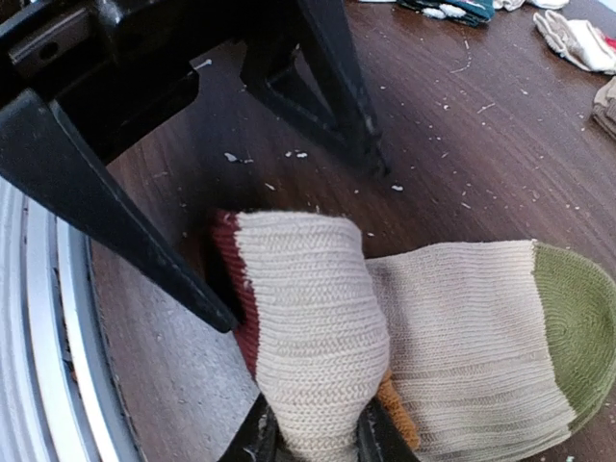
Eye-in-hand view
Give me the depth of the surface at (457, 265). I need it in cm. The depth is 12.4 centimeters.
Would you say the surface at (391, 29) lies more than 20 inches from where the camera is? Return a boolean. false
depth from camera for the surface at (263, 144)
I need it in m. It's roughly 0.168 meters from the lens.
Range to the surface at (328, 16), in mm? 87 millimeters, roughly.
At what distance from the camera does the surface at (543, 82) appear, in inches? Maybe 7.2 inches.
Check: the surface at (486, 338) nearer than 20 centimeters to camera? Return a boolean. true
